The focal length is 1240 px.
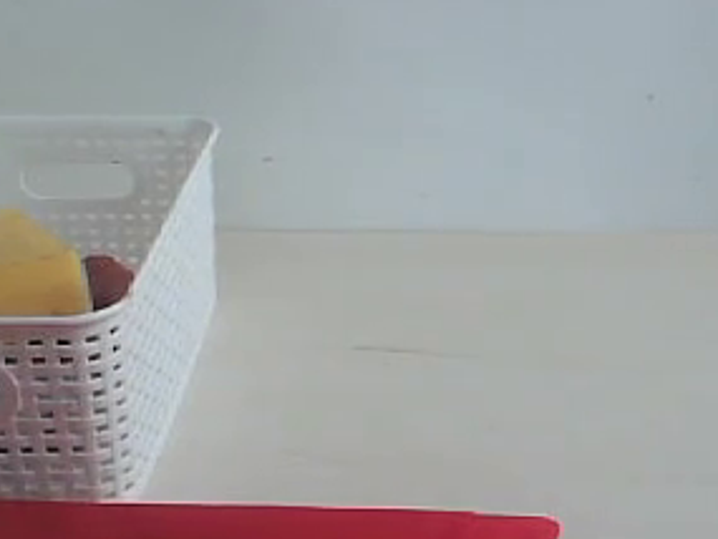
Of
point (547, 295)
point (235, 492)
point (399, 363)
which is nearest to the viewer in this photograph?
point (235, 492)

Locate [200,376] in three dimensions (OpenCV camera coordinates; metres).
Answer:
(-0.071, 0.049, 0.570)

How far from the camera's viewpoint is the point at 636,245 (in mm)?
678

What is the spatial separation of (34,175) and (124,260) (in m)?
0.060

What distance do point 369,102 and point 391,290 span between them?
10.9 cm

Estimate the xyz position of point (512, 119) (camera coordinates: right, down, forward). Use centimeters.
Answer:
(8.4, -8.2, 67.6)

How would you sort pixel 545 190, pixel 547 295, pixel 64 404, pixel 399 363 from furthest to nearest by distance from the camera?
pixel 545 190 → pixel 547 295 → pixel 399 363 → pixel 64 404

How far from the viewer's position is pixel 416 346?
23.09 inches

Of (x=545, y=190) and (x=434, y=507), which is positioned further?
(x=545, y=190)

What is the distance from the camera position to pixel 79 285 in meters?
0.486

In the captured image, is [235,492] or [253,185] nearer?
[235,492]

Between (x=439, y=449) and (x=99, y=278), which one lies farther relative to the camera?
(x=99, y=278)

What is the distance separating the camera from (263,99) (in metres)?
0.686

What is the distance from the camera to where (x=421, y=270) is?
66.2 cm

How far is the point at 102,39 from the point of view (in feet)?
2.232

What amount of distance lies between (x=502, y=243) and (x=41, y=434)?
311mm

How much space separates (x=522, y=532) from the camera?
435mm

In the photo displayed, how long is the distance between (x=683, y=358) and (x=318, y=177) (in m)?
0.241

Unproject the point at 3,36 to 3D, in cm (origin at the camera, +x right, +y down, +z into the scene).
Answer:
(-18.5, -12.2, 68.5)

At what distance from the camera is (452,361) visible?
0.573 meters

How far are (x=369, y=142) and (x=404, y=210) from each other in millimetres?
45

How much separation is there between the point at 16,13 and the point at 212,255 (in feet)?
0.586

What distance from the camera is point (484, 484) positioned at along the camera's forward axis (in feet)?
1.587
